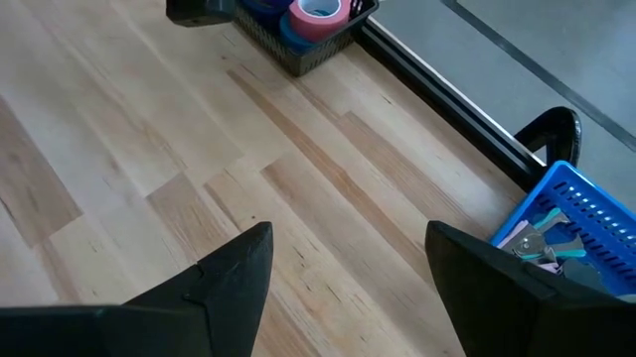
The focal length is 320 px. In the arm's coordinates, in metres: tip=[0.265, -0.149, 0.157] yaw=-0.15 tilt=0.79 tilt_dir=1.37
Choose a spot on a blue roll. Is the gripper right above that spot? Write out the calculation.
Blue roll: pixel (299, 45)
Going straight down, the gripper lands at: (326, 286)
Gap right in the picture ≈ -0.030 m
Gap up in the picture ≈ 0.229 m
Picture right, in the arm's axes = (cos(yaw), sin(yaw)) = (cos(-0.15), sin(-0.15)) = (0.989, -0.149)
Picture up, in the arm's axes = (-sin(yaw), cos(yaw)) = (0.149, 0.989)
Move = gap right × picture right + gap up × picture up = -0.030 × (0.989, -0.149) + 0.229 × (0.149, 0.989) = (0.004, 0.231) m
Target = tip + move = (0.265, -0.149) + (0.004, 0.231) = (0.269, 0.082) m
Distance to move = √(0.004² + 0.231²) = 0.231 m
Lined up (within 0.02 m)? 0.231 ≥ 0.02, so no
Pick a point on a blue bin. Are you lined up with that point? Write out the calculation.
Blue bin: pixel (603, 221)
Going straight down, the gripper lands at: (326, 286)
Gap right in the picture ≈ 0.230 m
Gap up in the picture ≈ 0.050 m
Picture right, in the arm's axes = (cos(yaw), sin(yaw)) = (cos(-0.15), sin(-0.15)) = (0.989, -0.149)
Picture up, in the arm's axes = (-sin(yaw), cos(yaw)) = (0.149, 0.989)
Move = gap right × picture right + gap up × picture up = 0.230 × (0.989, -0.149) + 0.050 × (0.149, 0.989) = (0.235, 0.015) m
Target = tip + move = (0.265, -0.149) + (0.235, 0.015) = (0.500, -0.134) m
Distance to move = √(0.235² + 0.015²) = 0.235 m
Lined up (within 0.02 m)? 0.235 ≥ 0.02, so no
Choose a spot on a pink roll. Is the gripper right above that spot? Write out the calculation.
Pink roll: pixel (319, 16)
Going straight down, the gripper lands at: (326, 286)
Gap right in the picture ≈ -0.010 m
Gap up in the picture ≈ 0.242 m
Picture right, in the arm's axes = (cos(yaw), sin(yaw)) = (cos(-0.15), sin(-0.15)) = (0.989, -0.149)
Picture up, in the arm's axes = (-sin(yaw), cos(yaw)) = (0.149, 0.989)
Move = gap right × picture right + gap up × picture up = -0.010 × (0.989, -0.149) + 0.242 × (0.149, 0.989) = (0.026, 0.241) m
Target = tip + move = (0.265, -0.149) + (0.026, 0.241) = (0.291, 0.092) m
Distance to move = √(0.026² + 0.241²) = 0.242 m
Lined up (within 0.02 m)? 0.242 ≥ 0.02, so no
